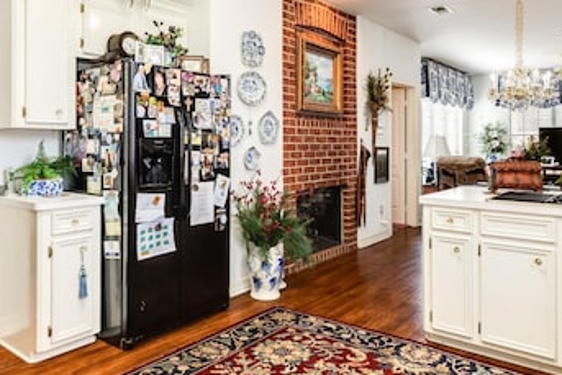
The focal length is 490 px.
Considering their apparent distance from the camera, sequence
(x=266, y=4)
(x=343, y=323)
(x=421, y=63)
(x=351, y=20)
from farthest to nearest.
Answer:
(x=421, y=63)
(x=351, y=20)
(x=266, y=4)
(x=343, y=323)

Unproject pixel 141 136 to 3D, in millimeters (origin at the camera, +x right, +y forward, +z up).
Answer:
(-823, 2828, 304)

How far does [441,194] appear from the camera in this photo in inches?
124

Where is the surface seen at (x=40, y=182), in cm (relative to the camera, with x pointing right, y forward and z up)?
(-141, 280, 3)

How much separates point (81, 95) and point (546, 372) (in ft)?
10.0

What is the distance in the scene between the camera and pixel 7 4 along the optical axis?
2699 mm

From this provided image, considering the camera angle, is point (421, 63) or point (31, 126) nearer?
point (31, 126)

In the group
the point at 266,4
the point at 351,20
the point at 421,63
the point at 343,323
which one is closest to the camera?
the point at 343,323

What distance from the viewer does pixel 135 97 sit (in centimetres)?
275

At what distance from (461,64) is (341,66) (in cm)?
467

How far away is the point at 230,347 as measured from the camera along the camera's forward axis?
9.60 feet

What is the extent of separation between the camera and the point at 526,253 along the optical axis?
2.70 metres

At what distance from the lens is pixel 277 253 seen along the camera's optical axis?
12.7 ft

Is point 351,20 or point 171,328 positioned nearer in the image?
point 171,328

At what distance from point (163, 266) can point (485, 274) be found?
6.14 feet

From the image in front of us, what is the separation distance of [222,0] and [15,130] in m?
1.75

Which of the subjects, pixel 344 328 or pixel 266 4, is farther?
pixel 266 4

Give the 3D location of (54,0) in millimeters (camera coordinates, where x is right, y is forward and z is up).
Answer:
(-1388, 2835, 1145)

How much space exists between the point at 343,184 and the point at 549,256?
106 inches

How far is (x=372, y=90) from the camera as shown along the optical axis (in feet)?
18.3

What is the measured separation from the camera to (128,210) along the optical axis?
2827mm

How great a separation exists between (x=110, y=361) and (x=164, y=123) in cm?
137

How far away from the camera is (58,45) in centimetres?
288
